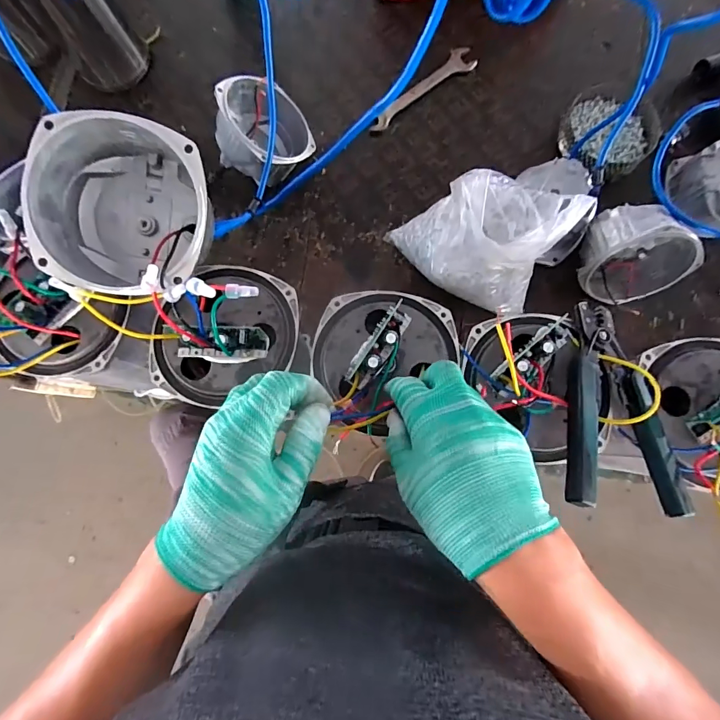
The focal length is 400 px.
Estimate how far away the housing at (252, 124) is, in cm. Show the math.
Opposite edges: (257, 76), (257, 184)
True size parallel to the image plane ~ 16.0 cm
Size in the image = 184 - 76 = 108 px
Distance = focal length * true size / size in the image = 400 * 16.0 / 108 = 59.3 cm
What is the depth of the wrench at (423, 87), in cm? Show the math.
Opposite edges: (369, 131), (477, 59)
True size parallel to the image plane ~ 21.5 cm
Size in the image = sqrt((477 - 369)**2 + (131 - 59)**2) = 130 px
Distance = focal length * true size / size in the image = 400 * 21.5 / 130 = 66.2 cm
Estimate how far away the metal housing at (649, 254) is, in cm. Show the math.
Opposite edges: (580, 254), (705, 254)
True size parallel to the image plane ~ 17.2 cm
Size in the image = 705 - 580 = 125 px
Distance = focal length * true size / size in the image = 400 * 17.2 / 125 = 55.0 cm
